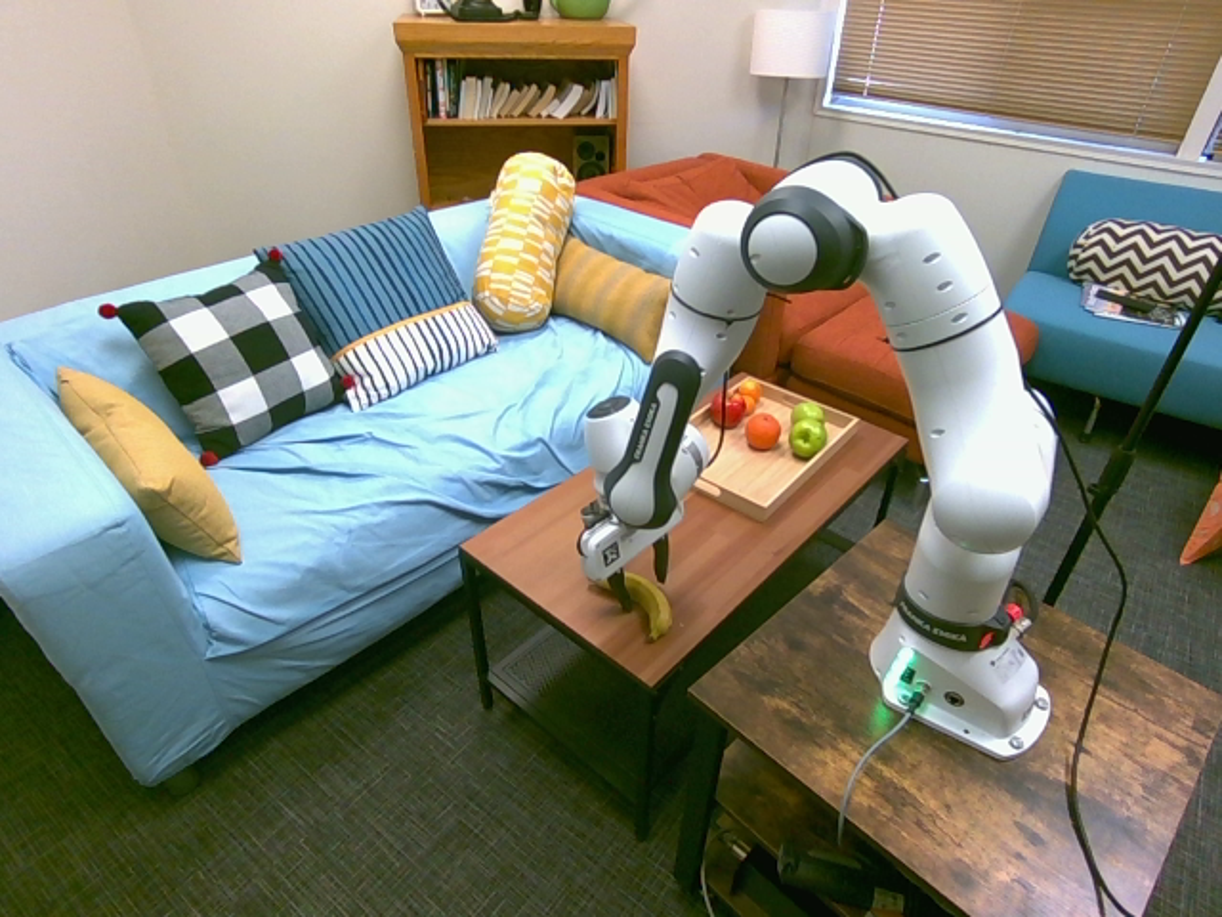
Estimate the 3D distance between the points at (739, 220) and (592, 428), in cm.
36.2
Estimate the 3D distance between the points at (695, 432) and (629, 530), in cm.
19.7
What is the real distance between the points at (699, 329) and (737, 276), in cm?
7.7
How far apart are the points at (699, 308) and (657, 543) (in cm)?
46.3
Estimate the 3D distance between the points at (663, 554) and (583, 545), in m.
0.178
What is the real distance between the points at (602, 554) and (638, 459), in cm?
22.2
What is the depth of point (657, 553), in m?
1.236
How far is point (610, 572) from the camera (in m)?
1.143
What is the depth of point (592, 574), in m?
1.128
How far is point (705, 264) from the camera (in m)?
0.855
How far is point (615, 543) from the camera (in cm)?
114.1
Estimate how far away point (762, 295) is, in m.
0.882
